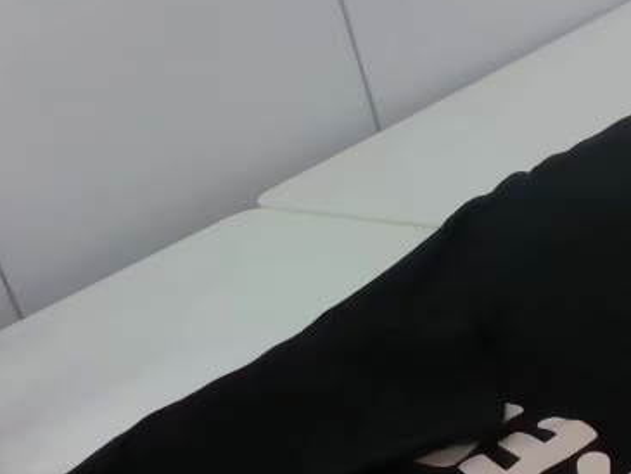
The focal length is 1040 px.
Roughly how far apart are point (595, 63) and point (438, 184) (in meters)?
0.288

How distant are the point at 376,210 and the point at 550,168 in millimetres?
140

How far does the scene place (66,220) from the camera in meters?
0.917

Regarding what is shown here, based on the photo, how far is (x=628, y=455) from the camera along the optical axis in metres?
0.418

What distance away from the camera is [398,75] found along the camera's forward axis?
1.083 m

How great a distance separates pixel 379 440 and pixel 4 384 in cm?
34.7

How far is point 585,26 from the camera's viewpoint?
46.93 inches

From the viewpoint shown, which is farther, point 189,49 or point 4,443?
point 189,49

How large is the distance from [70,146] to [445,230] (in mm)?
373

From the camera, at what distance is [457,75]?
1122 mm

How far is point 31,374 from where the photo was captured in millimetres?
722

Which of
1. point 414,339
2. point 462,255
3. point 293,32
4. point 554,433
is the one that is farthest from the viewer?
point 293,32

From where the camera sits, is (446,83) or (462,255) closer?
(462,255)

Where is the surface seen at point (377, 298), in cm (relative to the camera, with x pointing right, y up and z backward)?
(3.7, -3.7, -62.9)

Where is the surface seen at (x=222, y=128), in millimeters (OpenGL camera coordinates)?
(-88, 102, -985)

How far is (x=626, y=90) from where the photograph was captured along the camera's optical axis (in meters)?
0.907

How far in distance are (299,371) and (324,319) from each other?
0.215 feet

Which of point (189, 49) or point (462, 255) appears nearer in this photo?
point (462, 255)

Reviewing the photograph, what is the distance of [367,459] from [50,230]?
0.524 m

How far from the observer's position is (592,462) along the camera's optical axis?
0.420 metres

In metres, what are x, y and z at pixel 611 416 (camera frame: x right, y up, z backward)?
(0.125, -0.076, -0.448)

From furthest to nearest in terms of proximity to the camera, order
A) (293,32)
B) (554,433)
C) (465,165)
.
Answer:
(293,32)
(465,165)
(554,433)

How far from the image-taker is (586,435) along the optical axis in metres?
0.439
